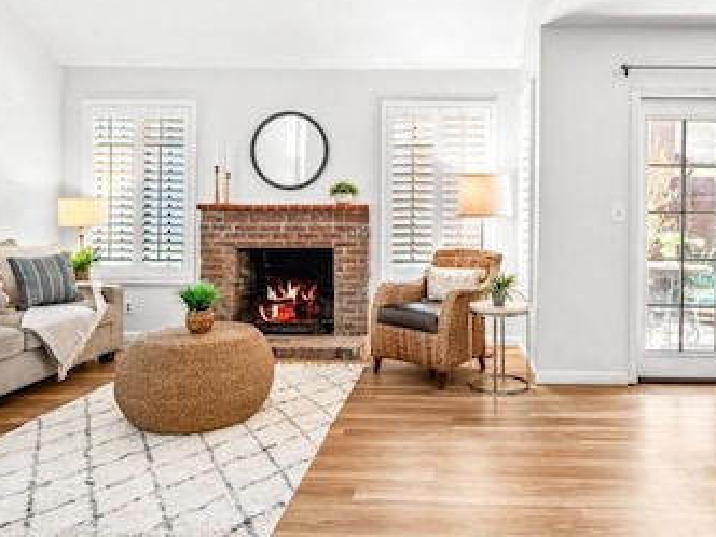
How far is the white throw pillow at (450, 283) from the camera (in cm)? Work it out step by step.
Edge pixels: (426, 283), (481, 283)
Physical size ≈ 39.2 cm
Size in pixels = 481 - 426 = 55 px
Focal length ≈ 620 px
Distance = focal length · physical size / size in pixels = 620 · 39.2 / 55 = 441.9 cm
